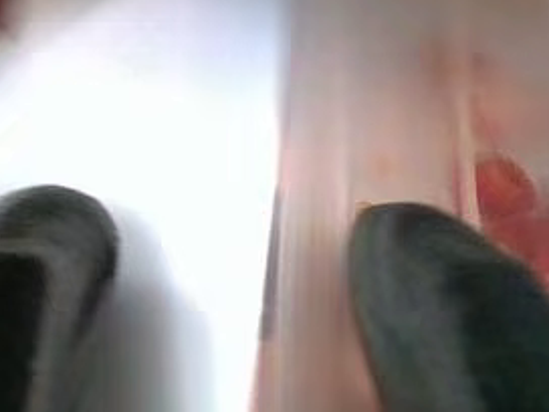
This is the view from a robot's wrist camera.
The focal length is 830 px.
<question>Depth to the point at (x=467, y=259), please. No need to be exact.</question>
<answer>0.08 meters</answer>
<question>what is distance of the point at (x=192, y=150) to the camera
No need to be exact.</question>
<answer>0.12 meters</answer>
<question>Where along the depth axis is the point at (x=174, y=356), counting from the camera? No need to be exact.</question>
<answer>0.11 meters</answer>
